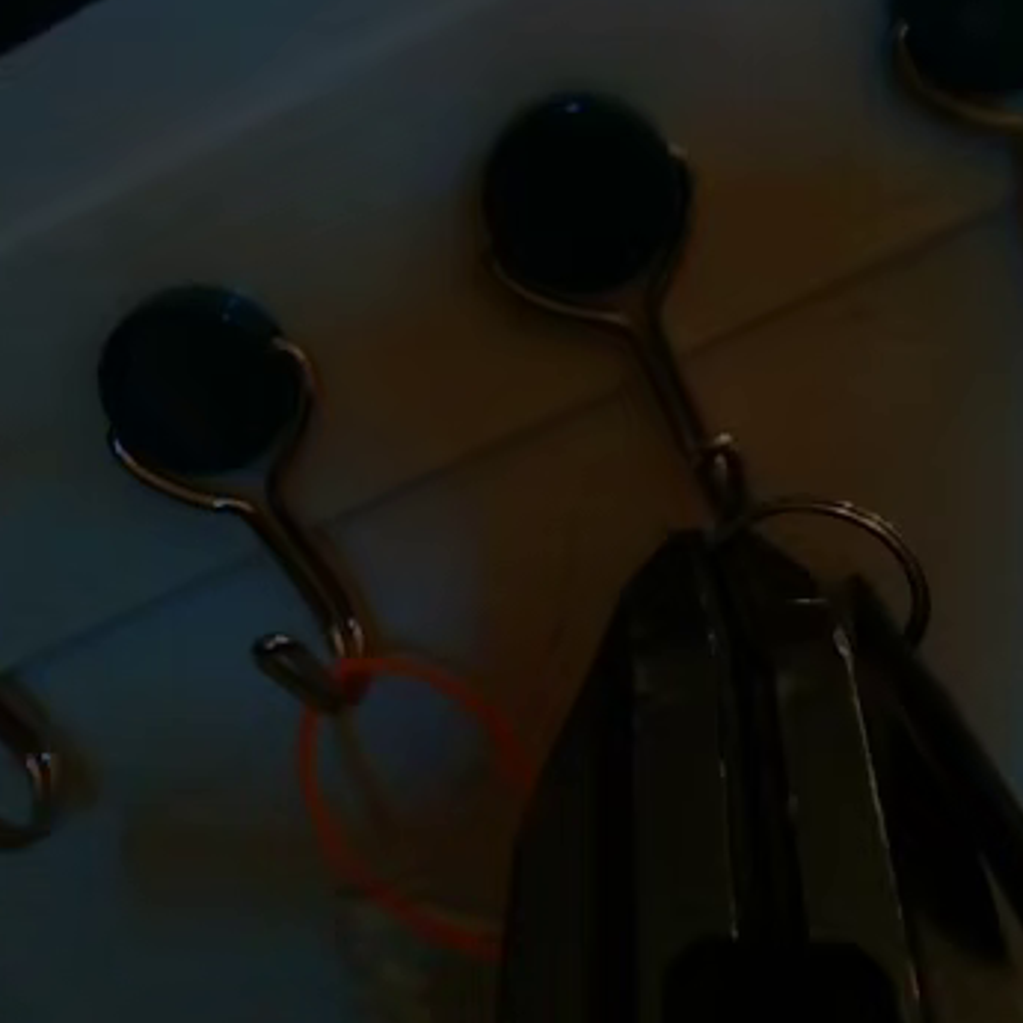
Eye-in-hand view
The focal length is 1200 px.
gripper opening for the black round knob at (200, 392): 2 cm
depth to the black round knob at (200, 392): 11 cm
